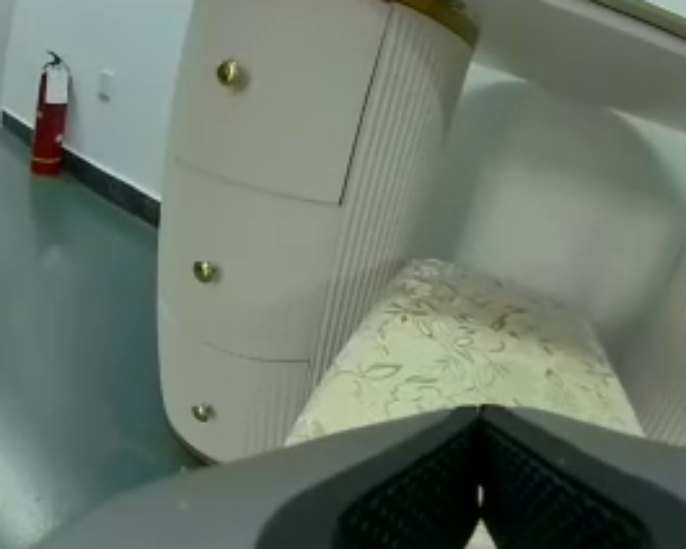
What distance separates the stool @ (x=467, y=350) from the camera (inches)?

12.2in

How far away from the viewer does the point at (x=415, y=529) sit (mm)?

82mm

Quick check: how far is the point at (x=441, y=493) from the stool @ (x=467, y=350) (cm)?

23.4cm

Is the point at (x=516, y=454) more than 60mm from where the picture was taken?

Yes

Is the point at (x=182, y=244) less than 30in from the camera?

Yes

